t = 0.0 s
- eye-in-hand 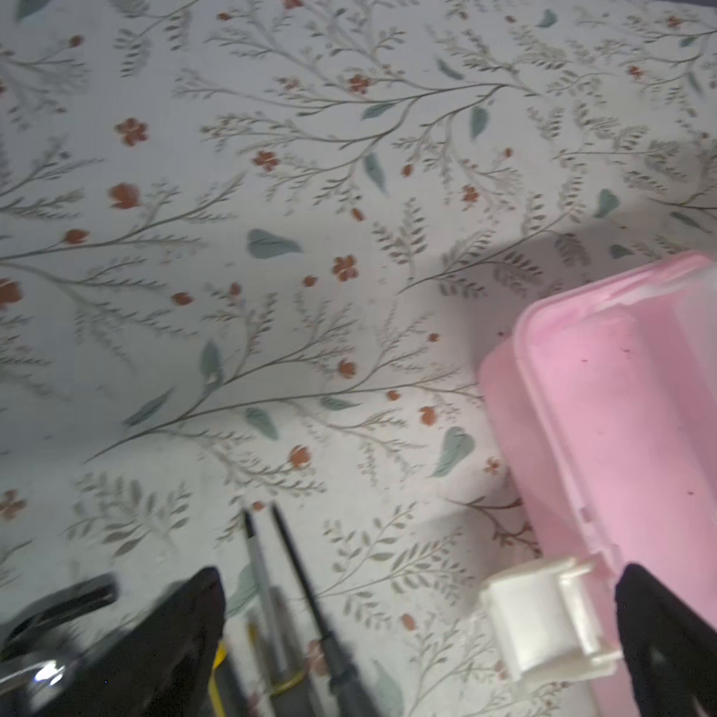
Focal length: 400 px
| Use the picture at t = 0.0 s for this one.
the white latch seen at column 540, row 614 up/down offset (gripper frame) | down 4.1 in |
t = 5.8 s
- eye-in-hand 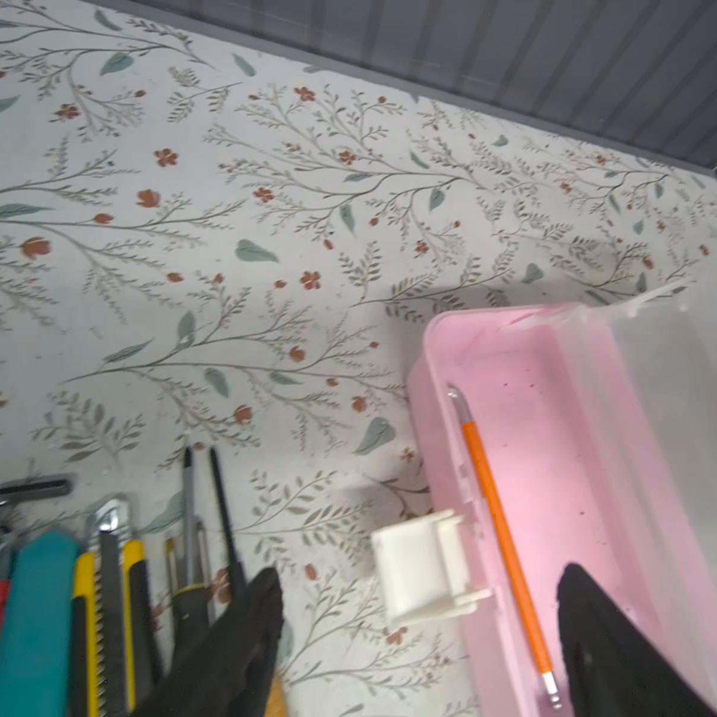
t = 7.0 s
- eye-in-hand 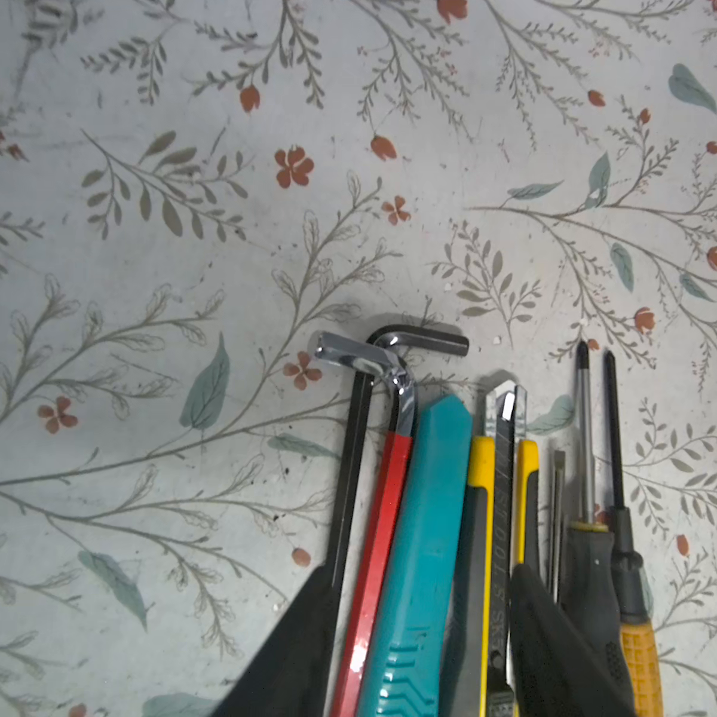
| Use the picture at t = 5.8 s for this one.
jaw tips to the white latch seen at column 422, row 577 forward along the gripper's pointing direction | 3.5 in |
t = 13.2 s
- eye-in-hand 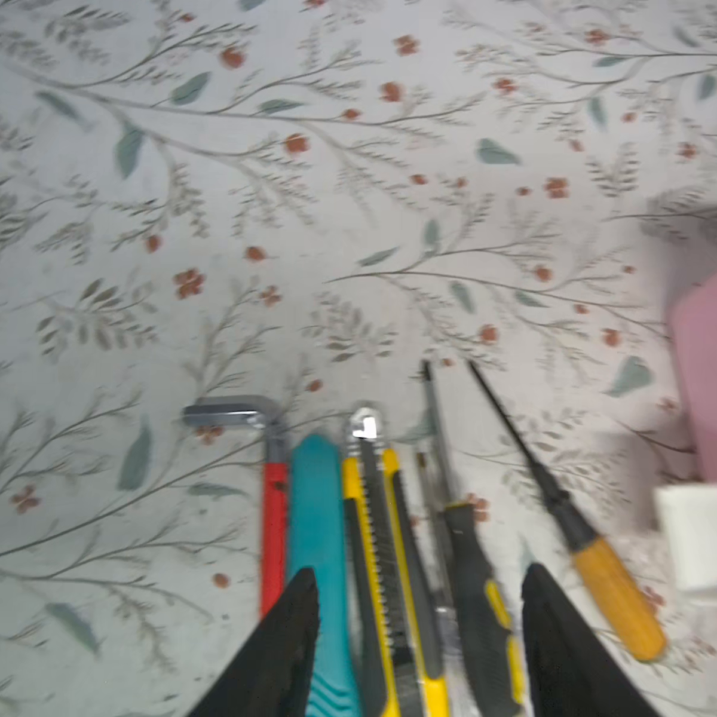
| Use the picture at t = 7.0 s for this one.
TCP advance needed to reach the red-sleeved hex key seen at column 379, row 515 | 2.1 in |
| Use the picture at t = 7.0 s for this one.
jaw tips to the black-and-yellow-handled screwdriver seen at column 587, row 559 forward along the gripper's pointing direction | 1.8 in |
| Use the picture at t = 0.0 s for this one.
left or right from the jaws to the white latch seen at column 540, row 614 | right |
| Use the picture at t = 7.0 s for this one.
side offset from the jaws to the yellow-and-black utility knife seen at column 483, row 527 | right 1.1 in |
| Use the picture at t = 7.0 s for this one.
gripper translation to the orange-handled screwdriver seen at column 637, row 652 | right 3.5 in, down 3.4 in, forward 1.3 in |
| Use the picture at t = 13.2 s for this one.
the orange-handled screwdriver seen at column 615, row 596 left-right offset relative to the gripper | right 3.8 in |
